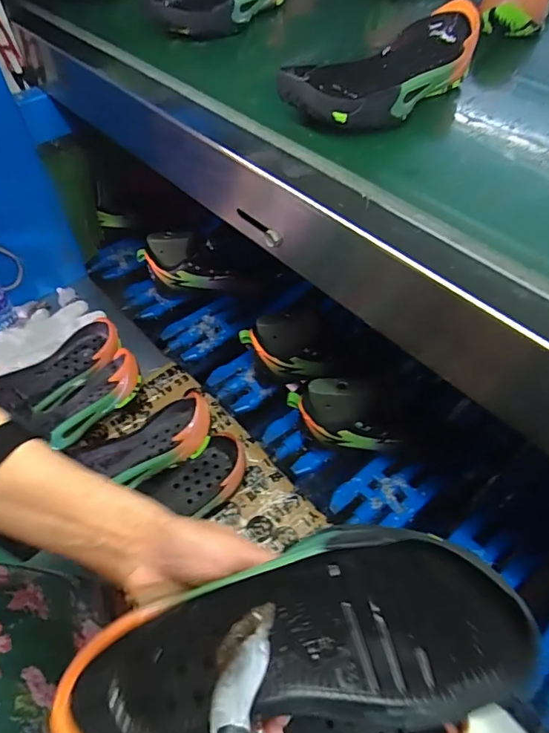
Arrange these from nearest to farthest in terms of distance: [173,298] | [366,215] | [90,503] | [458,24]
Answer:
[90,503] < [366,215] < [458,24] < [173,298]

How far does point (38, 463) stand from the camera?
319 mm

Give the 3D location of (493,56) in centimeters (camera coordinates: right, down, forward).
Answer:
(26.8, -37.9, 59.5)

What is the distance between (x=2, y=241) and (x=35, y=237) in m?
0.052

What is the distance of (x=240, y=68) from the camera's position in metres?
0.644

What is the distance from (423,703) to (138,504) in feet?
0.653

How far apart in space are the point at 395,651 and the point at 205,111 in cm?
46.9

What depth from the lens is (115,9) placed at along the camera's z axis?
715mm

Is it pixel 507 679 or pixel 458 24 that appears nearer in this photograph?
pixel 507 679

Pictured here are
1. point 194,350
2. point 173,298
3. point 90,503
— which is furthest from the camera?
point 173,298

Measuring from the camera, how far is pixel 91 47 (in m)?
0.588

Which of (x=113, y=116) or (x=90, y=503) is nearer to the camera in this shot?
(x=90, y=503)

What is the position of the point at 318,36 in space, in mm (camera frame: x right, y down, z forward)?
(70, -527, 777)

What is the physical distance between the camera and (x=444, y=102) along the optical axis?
48.3 cm

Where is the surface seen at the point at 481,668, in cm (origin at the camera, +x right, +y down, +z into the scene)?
(10.3, 15.0, 23.5)

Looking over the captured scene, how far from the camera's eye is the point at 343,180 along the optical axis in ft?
1.278

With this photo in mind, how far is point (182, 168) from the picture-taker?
501 millimetres

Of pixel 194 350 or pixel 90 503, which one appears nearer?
pixel 90 503

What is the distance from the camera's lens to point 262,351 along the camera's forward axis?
0.716m

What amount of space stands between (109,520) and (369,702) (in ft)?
0.606

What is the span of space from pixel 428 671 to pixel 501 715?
0.341 m

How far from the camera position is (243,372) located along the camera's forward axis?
2.569 feet

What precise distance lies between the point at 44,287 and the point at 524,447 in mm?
900
